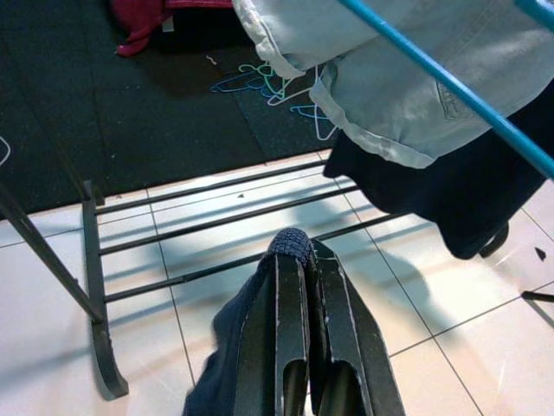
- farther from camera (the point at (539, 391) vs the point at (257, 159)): the point at (257, 159)
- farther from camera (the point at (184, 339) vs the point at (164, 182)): the point at (164, 182)
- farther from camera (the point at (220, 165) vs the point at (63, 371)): the point at (220, 165)
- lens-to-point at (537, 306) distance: 0.934 meters
